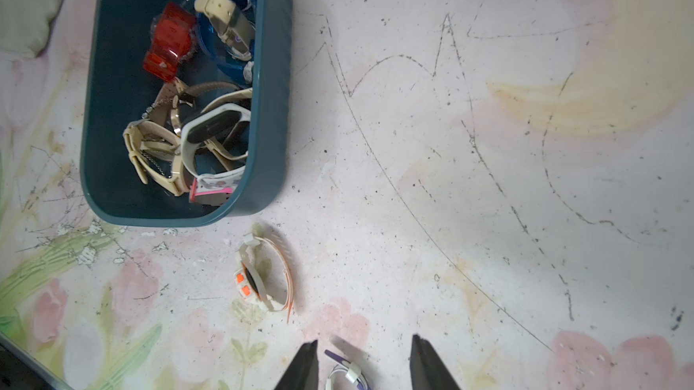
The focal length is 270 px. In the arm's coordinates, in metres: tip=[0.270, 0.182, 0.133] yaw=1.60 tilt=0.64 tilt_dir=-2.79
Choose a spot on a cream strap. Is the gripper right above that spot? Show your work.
Cream strap: at (253, 242)
Where the gripper would land: (397, 296)
Offset right in the picture ≈ -0.122 m
Offset up in the picture ≈ 0.040 m
Picture right, in the arm's axes = (cos(yaw), sin(yaw)) = (cos(1.60), sin(1.60)) = (-0.029, 1.000)
Picture up, in the arm's axes = (-sin(yaw), cos(yaw)) = (-1.000, -0.029)
Move = offset right × picture right + offset up × picture up = -0.122 × (-0.029, 1.000) + 0.040 × (-1.000, -0.029) = (-0.036, -0.123) m
Goal = tip + move = (0.270, 0.182) + (-0.036, -0.123) = (0.234, 0.059) m
Length of the move = √((-0.036)² + (-0.123)²) = 0.128 m
Lined up (within 0.02 m)? 0.128 ≥ 0.02, so no
